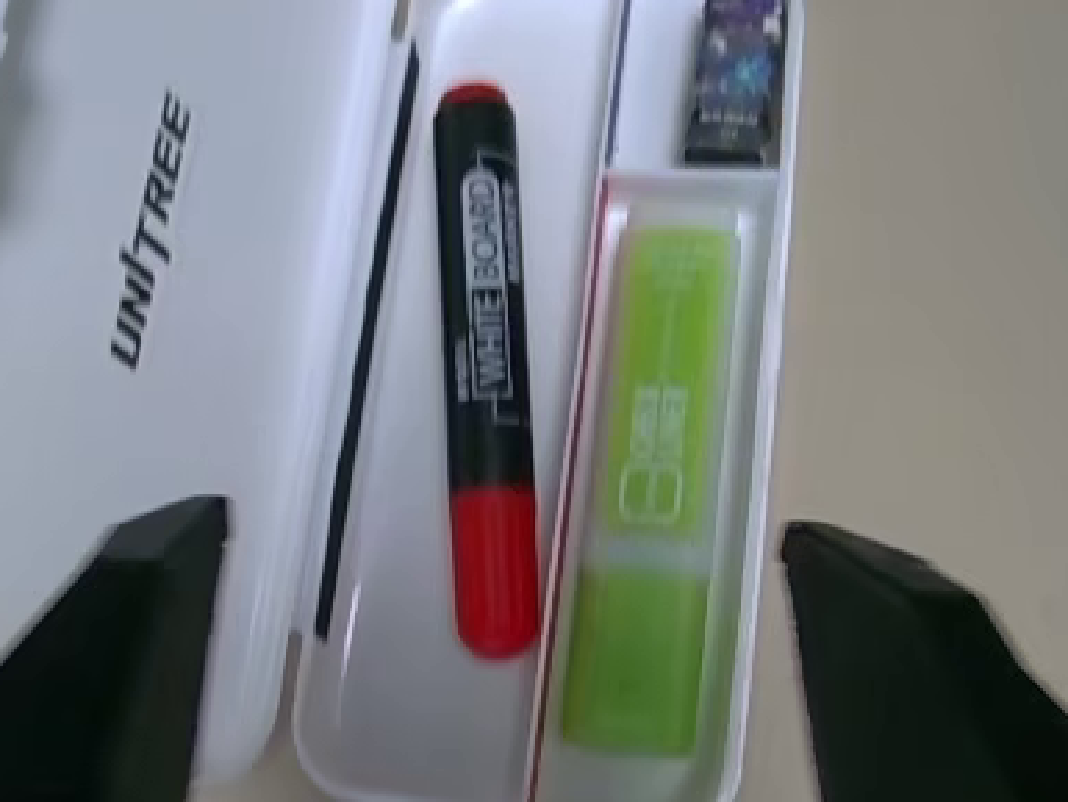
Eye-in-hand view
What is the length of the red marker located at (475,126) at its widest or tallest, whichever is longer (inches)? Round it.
Roughly 5 in
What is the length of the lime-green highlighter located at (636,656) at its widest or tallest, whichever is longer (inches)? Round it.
Roughly 4 in
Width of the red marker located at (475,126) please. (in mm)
Roughly 16 mm
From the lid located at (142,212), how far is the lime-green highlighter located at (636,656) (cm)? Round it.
Roughly 12 cm
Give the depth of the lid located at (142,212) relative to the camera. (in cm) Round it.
Roughly 20 cm
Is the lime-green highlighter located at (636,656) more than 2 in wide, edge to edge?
No
